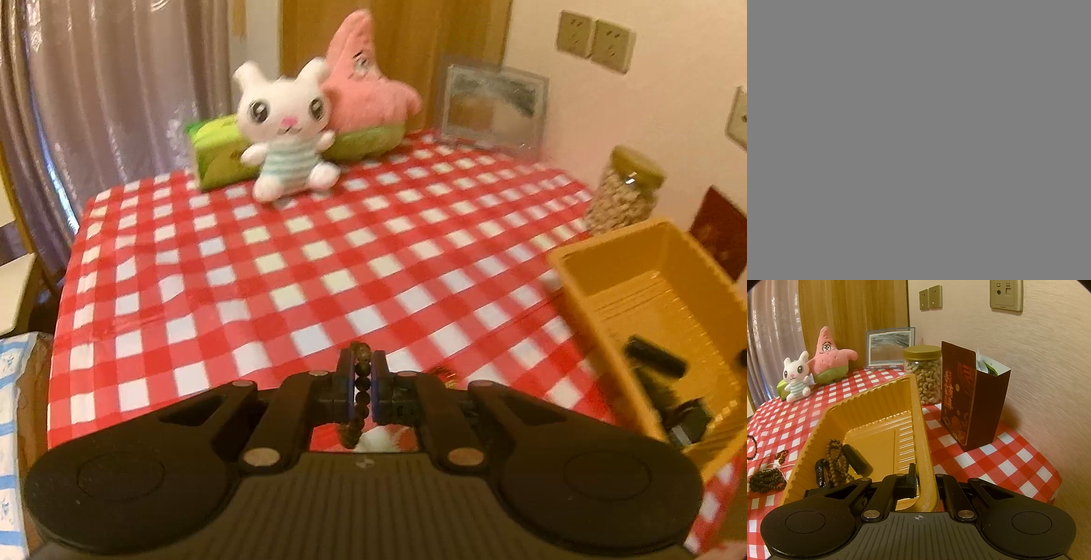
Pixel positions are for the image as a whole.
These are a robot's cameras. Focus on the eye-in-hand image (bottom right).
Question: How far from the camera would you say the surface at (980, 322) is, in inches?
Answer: around 11.6 in

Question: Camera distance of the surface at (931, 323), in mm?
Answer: around 494 mm

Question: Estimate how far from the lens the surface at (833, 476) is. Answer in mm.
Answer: around 186 mm

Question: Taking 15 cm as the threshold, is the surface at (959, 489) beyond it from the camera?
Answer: no

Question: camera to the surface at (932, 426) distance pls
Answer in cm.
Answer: around 33.1 cm

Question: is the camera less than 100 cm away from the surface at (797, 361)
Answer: yes

